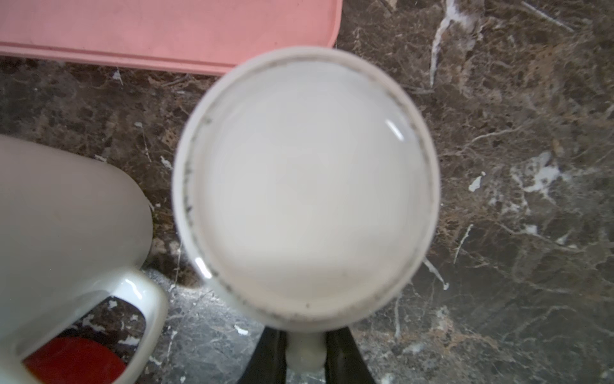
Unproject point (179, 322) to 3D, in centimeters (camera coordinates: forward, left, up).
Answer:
(14.1, 8.4, -8.2)

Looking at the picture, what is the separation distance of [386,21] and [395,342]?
20.0 centimetres

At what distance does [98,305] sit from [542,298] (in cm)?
29.8

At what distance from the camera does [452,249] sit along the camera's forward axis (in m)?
0.14

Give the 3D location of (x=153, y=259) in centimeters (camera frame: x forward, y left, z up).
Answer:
(14.1, 10.1, -4.2)

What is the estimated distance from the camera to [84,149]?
0.453ft

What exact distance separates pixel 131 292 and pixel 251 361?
3.88 inches

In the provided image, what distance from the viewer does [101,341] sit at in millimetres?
141

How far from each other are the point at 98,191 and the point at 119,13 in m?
0.11

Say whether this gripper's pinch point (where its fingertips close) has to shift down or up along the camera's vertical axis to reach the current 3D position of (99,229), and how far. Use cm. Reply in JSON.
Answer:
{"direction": "up", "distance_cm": 3.3}

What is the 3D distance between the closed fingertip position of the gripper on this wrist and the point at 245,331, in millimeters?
72

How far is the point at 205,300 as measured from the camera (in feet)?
0.46

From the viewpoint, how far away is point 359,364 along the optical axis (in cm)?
6.1

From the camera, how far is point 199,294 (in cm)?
14.1

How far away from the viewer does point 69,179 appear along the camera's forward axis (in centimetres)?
9.5

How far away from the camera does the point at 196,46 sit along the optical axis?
0.14 meters

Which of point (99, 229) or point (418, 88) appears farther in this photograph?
point (418, 88)

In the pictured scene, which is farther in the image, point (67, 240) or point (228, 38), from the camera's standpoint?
point (228, 38)

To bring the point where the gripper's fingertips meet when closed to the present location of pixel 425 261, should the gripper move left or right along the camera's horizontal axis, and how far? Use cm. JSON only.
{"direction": "right", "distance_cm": 8.1}

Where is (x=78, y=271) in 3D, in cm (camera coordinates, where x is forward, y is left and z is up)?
(8.7, 9.3, -3.1)

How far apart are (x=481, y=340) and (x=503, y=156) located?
0.387 feet

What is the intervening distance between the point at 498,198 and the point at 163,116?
0.747 feet

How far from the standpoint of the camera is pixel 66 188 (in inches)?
3.59

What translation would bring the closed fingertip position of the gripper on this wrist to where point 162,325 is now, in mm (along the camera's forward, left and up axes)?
(16, 73, -15)
